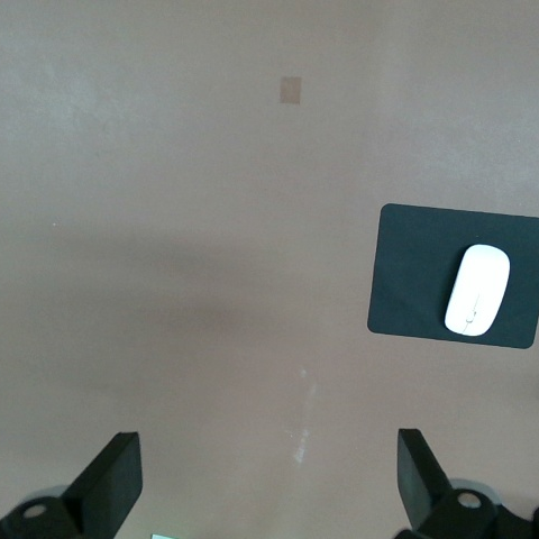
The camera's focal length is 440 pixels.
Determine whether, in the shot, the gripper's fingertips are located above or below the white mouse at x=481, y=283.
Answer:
Below
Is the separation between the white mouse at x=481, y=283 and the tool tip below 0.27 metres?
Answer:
Nope
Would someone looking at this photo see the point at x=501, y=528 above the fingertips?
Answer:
Nope
